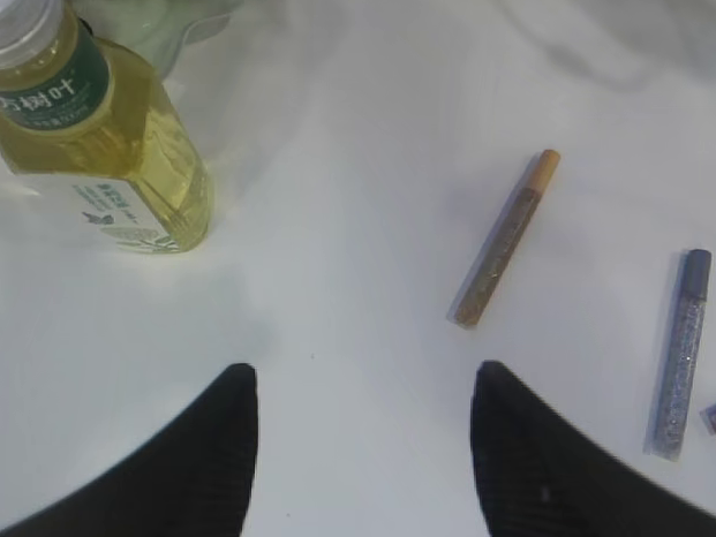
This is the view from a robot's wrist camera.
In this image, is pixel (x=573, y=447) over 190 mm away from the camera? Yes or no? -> No.
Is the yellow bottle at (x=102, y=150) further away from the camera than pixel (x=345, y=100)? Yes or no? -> No.
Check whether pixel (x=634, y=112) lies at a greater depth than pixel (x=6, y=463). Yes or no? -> Yes.
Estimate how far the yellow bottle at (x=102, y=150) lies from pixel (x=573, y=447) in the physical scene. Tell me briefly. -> About 203 mm apart.
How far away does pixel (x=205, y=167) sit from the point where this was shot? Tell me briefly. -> Roughly 361 mm.
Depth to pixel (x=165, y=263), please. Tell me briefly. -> Approximately 347 mm.
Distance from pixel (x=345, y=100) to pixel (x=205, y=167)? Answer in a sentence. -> I get 103 mm.
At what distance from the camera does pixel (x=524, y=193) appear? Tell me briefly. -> Maybe 363 mm.
